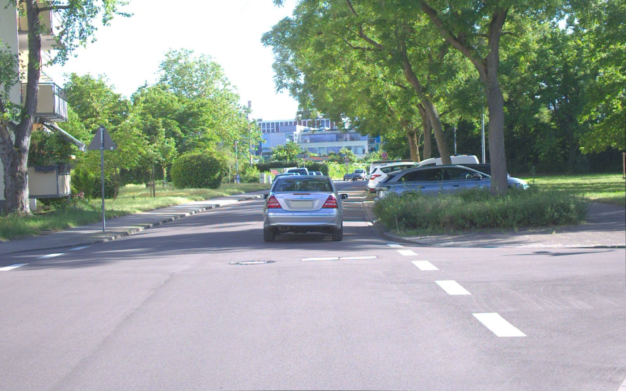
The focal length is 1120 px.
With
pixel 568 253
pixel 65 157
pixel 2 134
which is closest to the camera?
pixel 568 253

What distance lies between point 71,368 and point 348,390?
238cm

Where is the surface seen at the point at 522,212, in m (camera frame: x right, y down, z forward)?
(4.68, 0.47, 24.67)

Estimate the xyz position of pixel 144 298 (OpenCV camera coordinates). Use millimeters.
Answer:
(-2050, 1316, 13797)

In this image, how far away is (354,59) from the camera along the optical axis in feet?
158

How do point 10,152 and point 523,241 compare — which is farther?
point 10,152

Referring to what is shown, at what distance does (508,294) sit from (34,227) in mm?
18912

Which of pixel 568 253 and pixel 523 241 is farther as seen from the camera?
pixel 523 241

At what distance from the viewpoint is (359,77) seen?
5320 cm

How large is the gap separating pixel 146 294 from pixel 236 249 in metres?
7.79

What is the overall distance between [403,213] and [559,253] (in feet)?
28.0

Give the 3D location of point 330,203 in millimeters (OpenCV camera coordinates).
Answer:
(402, 242, 22581)

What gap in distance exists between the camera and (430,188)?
29.7 m

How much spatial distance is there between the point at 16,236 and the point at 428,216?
400 inches

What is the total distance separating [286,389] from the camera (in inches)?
315

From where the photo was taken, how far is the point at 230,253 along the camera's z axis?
21.1 meters

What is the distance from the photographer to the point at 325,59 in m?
47.1

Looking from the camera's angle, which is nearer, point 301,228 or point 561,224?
point 301,228

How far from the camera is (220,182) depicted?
79.9 meters

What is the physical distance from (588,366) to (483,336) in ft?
5.43

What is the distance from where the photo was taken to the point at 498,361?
8787 mm

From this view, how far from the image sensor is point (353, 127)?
7104cm

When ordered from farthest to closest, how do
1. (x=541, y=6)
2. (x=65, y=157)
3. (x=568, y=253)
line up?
(x=65, y=157) > (x=541, y=6) > (x=568, y=253)
